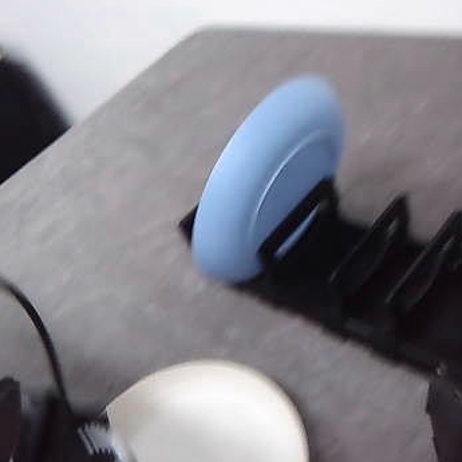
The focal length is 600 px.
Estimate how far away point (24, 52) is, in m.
1.731
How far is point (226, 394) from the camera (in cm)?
50.1
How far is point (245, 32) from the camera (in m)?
1.031
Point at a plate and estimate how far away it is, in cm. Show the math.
Pixel: (285, 149)
Opposite edges: (199, 265), (333, 89)
Size in the image = sqrt((333 - 199)^2 + (265 - 89)^2) = 221 px
Real size ≈ 18.3 cm
Depth = focal length * real size / size in the image = 600 * 18.3 / 221 = 49.7 cm
